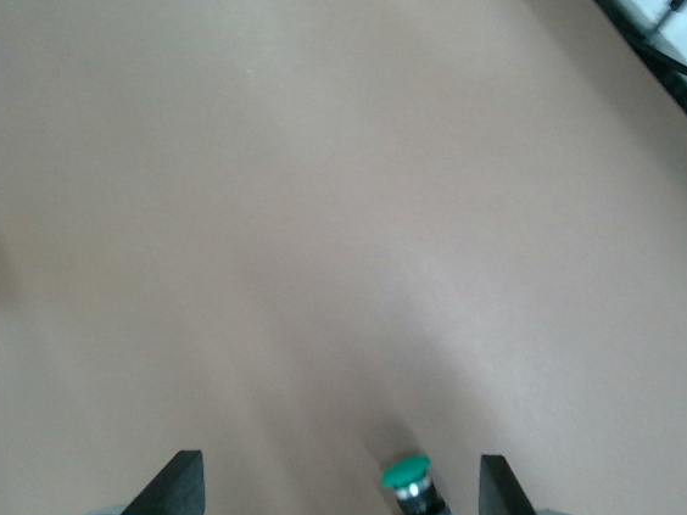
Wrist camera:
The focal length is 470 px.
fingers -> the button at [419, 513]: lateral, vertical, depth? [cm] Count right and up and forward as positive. 4.2, -11.2, 15.3
